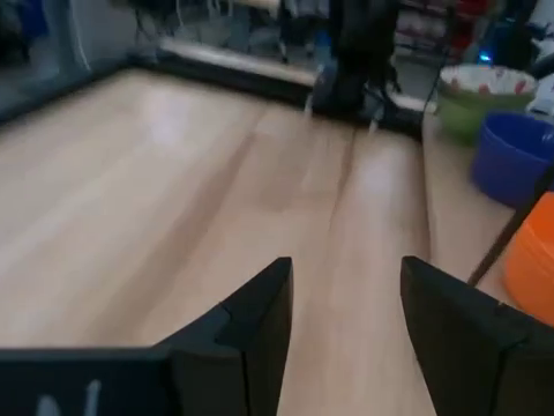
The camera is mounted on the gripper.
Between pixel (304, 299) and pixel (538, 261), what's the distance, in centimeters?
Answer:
17.5
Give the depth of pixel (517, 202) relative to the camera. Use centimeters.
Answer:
36.0
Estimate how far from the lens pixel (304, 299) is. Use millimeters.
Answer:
307
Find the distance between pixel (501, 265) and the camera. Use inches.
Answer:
11.7
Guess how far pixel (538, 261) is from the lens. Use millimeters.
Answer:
236
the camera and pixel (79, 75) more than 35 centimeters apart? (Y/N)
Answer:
Y
